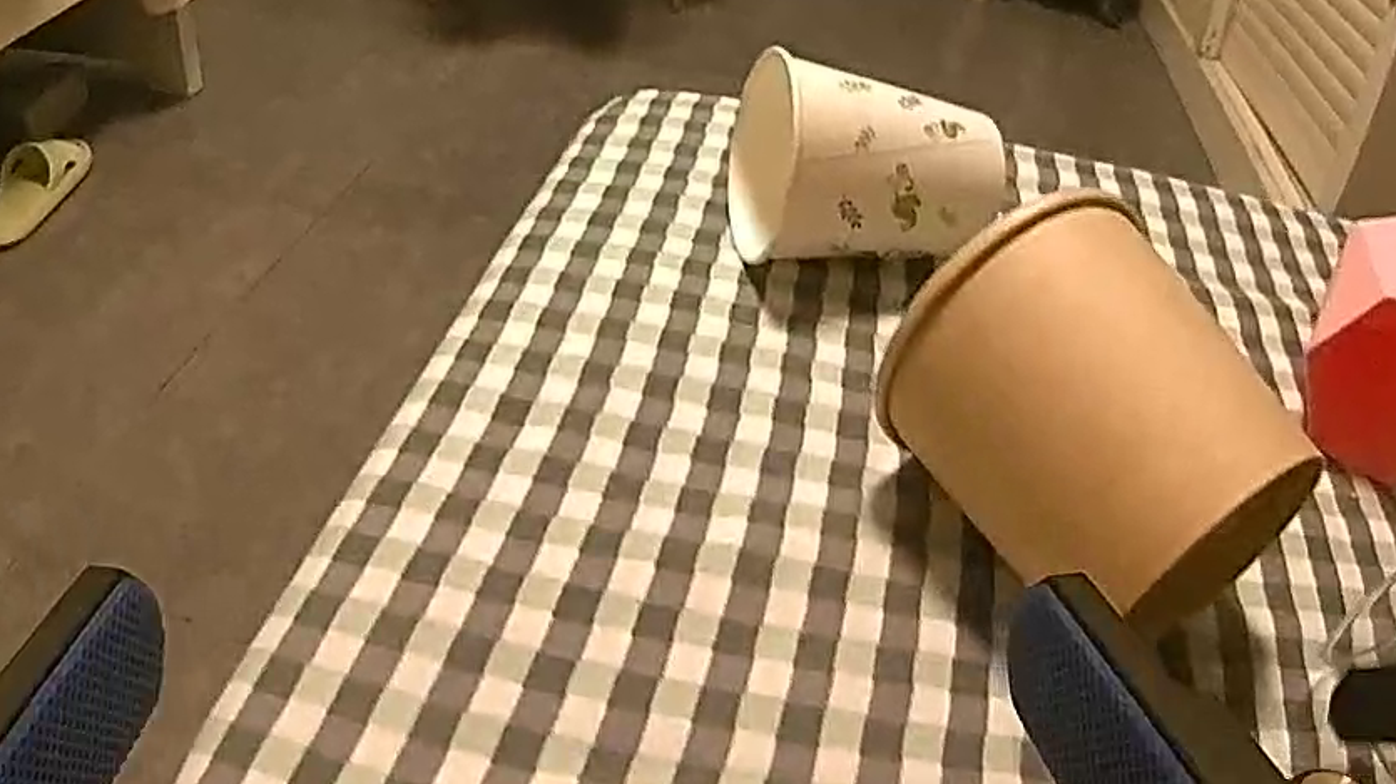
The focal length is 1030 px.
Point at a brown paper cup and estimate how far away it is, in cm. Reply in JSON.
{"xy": [1100, 398], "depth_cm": 20.0}
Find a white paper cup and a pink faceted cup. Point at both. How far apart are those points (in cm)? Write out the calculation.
White paper cup: pixel (866, 181), depth ≈ 31.6 cm
Pink faceted cup: pixel (1393, 356), depth ≈ 24.8 cm
Difference across the image ≈ 17.3 cm
Depth difference = 31.6 - 24.8 = 6.8 cm
Straight-line distance = √(difference across the image² + depth difference²) = √(17.3² + 6.8²) = 18.6 cm
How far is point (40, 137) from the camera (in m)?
1.403
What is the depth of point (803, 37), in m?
1.852
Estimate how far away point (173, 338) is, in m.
1.092
